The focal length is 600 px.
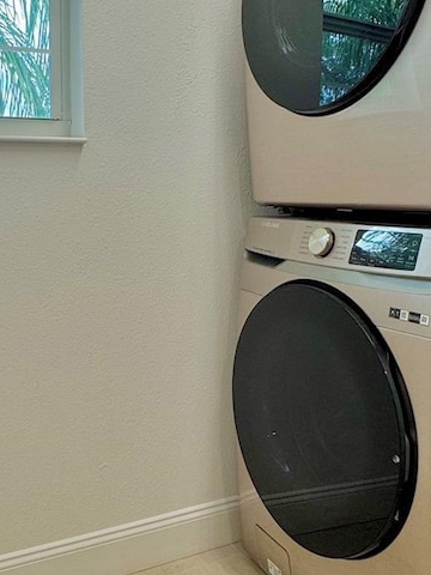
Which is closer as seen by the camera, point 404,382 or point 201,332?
point 404,382

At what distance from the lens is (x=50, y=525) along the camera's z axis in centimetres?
163

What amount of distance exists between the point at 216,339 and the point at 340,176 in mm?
669

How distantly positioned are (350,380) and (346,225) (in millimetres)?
324

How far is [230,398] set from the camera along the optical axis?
1.85 m

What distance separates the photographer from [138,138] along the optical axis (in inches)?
62.3

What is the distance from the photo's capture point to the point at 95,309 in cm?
160

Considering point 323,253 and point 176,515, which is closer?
point 323,253

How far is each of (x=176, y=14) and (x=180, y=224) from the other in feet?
1.92

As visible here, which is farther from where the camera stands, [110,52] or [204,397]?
[204,397]

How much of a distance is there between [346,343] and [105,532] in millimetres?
885

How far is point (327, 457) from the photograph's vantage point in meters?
1.39

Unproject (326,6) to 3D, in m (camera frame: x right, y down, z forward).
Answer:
(0.24, -0.62, 1.28)

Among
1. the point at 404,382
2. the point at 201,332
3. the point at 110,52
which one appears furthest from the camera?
the point at 201,332

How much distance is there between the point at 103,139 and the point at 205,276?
49 centimetres

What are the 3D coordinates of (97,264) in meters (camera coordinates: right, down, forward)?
(-0.31, -0.06, 1.58)

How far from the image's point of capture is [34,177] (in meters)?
1.46

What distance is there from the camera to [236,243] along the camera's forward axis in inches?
70.3

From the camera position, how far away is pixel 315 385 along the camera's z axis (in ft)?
4.60

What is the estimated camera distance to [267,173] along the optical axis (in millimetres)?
1570

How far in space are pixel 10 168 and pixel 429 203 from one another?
95 cm

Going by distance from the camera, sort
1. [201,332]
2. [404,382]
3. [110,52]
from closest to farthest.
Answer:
1. [404,382]
2. [110,52]
3. [201,332]

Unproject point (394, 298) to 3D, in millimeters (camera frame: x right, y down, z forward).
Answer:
(340, 17, 1205)
